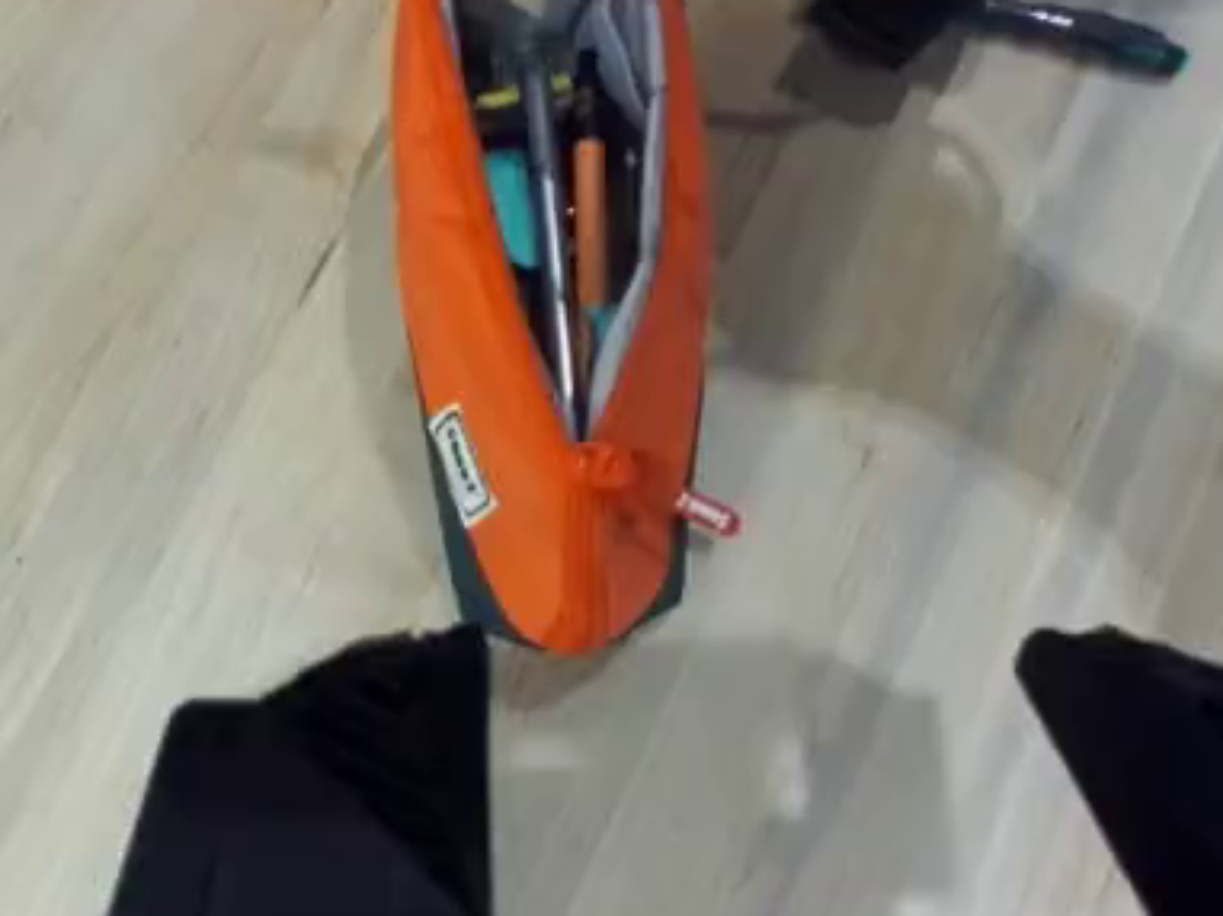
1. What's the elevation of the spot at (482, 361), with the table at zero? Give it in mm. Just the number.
86
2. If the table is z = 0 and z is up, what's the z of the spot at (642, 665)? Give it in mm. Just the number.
0
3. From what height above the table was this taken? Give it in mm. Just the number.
407
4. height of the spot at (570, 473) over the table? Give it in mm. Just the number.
94
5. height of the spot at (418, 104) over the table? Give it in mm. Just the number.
89
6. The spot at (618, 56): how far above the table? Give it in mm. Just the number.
49
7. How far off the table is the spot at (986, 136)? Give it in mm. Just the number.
0
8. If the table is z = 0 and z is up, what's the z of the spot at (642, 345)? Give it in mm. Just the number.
84
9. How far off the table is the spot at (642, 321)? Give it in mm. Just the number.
85
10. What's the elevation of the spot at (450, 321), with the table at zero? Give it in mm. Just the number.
77
